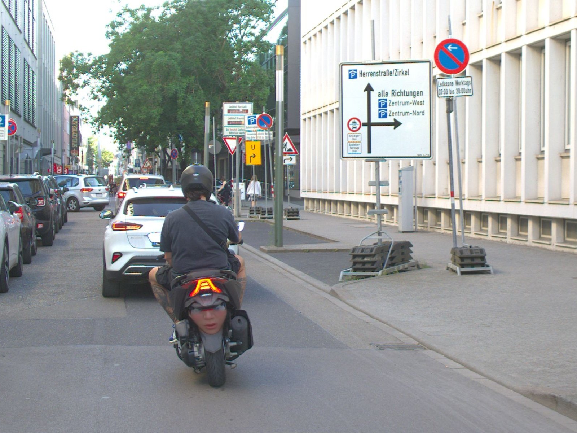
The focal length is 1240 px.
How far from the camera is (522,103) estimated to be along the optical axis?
25040 mm

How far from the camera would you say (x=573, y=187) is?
2250 centimetres

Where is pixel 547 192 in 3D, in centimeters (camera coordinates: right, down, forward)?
(499, -46, 2380)

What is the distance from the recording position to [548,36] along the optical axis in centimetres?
2302

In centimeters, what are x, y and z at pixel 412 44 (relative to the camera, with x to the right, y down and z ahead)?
(341, -471, 3407)

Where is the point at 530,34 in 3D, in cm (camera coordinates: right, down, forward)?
(487, -364, 2485)

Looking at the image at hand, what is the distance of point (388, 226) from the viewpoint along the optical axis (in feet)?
113

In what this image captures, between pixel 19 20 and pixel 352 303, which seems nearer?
pixel 352 303

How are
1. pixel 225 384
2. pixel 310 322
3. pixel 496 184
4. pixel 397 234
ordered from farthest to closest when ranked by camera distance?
pixel 397 234 → pixel 496 184 → pixel 310 322 → pixel 225 384

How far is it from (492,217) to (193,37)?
50404mm

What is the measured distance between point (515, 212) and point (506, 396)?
1582cm

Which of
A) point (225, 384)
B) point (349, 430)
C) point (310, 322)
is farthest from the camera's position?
point (310, 322)

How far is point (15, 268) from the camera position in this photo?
1718 cm

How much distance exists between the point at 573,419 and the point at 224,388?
248 cm

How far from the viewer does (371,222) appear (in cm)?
3702

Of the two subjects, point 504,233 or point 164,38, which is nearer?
point 504,233

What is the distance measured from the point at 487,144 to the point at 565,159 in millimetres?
5227

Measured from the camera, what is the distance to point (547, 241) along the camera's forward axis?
23491 millimetres

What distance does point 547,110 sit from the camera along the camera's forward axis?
78.0 ft

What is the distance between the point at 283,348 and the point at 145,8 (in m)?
57.8

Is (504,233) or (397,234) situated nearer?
(504,233)

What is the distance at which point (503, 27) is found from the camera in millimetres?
26277

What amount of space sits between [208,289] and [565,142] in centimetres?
1469
